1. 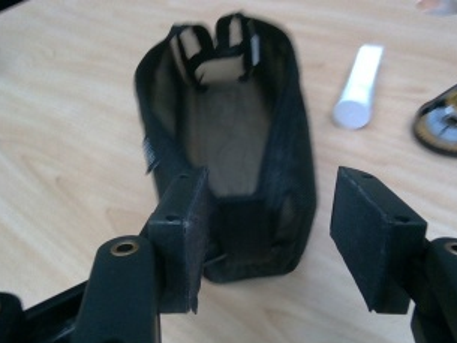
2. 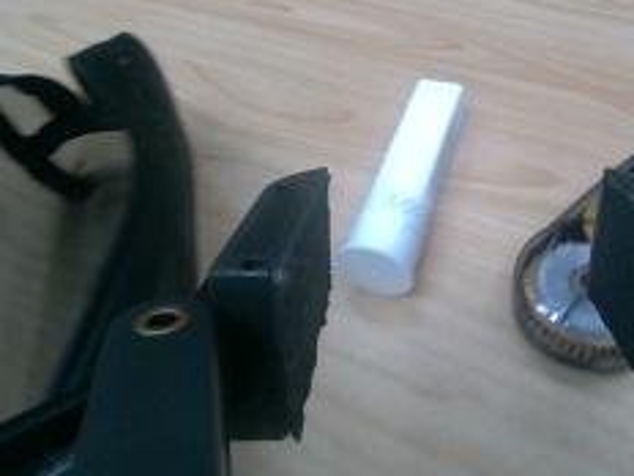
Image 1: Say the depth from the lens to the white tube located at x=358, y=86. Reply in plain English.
The depth is 24.6 cm.
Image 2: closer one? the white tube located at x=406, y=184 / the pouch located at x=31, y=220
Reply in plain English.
Should be the white tube.
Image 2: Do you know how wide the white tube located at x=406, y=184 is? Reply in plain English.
2.2 cm
